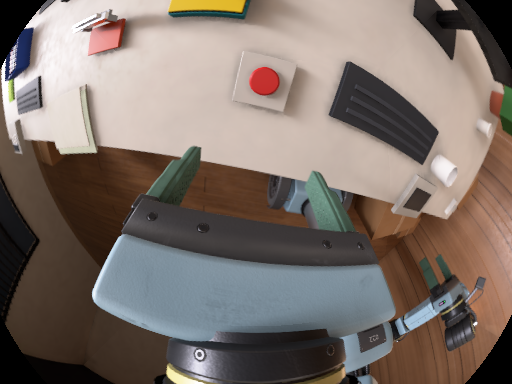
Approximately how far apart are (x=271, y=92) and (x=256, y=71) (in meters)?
0.052

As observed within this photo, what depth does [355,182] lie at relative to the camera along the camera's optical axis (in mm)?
456

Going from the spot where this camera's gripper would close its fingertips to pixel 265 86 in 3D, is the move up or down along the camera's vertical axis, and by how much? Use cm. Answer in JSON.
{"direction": "up", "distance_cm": 18.2}

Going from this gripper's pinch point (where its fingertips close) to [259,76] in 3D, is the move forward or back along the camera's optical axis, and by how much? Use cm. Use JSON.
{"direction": "forward", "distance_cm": 12.4}

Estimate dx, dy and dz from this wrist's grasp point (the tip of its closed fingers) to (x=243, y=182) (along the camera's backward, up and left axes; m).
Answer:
(-1.202, 0.054, 0.100)

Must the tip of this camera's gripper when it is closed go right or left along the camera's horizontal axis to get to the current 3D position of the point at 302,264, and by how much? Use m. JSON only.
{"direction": "right", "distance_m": 0.016}

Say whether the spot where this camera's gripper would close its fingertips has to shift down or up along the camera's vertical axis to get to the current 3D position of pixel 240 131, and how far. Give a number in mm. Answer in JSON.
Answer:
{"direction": "up", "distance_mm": 117}

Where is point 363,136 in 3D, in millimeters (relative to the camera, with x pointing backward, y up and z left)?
(-368, 144, -279)

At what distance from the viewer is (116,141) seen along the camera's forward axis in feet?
1.208

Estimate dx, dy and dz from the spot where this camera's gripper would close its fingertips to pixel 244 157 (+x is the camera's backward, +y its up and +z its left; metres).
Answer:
(-0.263, 0.063, 0.029)

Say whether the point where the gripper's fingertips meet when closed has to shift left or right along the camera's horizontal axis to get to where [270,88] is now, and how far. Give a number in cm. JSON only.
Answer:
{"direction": "right", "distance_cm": 2.8}

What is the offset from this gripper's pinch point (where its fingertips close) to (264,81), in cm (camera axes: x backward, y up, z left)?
(-13.0, 19.0, -1.6)

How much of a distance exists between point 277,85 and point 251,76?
2.09 inches

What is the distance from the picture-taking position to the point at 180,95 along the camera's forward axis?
0.315 m

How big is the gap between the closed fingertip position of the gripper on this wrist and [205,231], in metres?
0.102

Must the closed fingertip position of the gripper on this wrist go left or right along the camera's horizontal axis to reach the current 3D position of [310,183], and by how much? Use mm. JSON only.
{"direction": "right", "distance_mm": 49}

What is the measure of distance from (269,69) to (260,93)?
0.173ft

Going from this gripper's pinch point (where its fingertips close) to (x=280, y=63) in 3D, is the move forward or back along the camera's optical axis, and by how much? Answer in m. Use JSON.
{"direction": "forward", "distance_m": 0.114}

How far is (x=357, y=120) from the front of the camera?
32.8cm

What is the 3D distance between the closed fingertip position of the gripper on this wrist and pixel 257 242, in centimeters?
10.0
